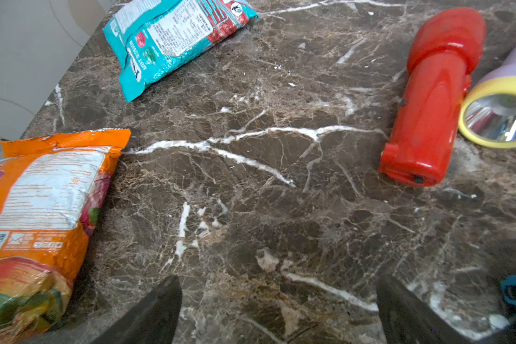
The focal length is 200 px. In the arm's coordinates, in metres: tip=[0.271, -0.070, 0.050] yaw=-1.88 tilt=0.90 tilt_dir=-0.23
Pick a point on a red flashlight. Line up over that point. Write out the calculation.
Red flashlight: pixel (447, 47)
Where the gripper would land: (285, 282)
Gap right in the image ≈ 0.119 m
Gap up in the image ≈ 0.140 m
Image right, in the arm's axes = (cos(yaw), sin(yaw)) = (cos(-1.88), sin(-1.88)) = (-0.304, -0.953)
Image up, in the arm's axes = (-sin(yaw), cos(yaw)) = (0.953, -0.304)
Move = gap right × image right + gap up × image up = 0.119 × (-0.304, -0.953) + 0.140 × (0.953, -0.304) = (0.097, -0.156) m
Target = tip + move = (0.271, -0.070) + (0.097, -0.156) = (0.368, -0.226) m
Distance to move = √(0.097² + (-0.156)²) = 0.184 m
Lined up to begin with (within 0.02 m)? 0.184 ≥ 0.02, so no
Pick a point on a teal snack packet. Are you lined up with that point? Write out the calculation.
Teal snack packet: pixel (159, 32)
Where the gripper would land: (285, 282)
Gap right in the image ≈ -0.130 m
Gap up in the image ≈ 0.225 m
Image right, in the arm's axes = (cos(yaw), sin(yaw)) = (cos(-1.88), sin(-1.88)) = (-0.304, -0.953)
Image up, in the arm's axes = (-sin(yaw), cos(yaw)) = (0.953, -0.304)
Move = gap right × image right + gap up × image up = -0.130 × (-0.304, -0.953) + 0.225 × (0.953, -0.304) = (0.254, 0.055) m
Target = tip + move = (0.271, -0.070) + (0.254, 0.055) = (0.525, -0.015) m
Distance to move = √(0.254² + 0.055²) = 0.260 m
Lined up (within 0.02 m)? 0.260 ≥ 0.02, so no
